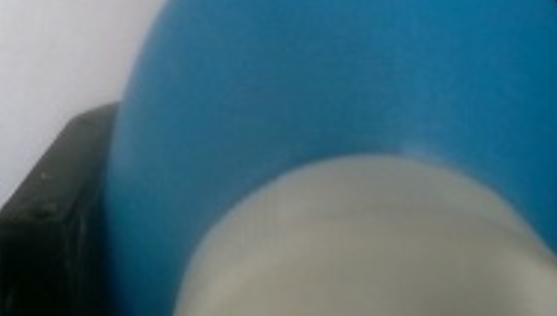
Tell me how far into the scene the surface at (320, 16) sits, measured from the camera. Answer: Approximately 6.9 cm.
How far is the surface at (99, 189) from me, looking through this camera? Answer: Approximately 8.3 cm.
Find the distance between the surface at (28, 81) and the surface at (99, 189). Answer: Approximately 27.1 cm.
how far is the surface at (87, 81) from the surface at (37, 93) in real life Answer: Approximately 2.8 cm.
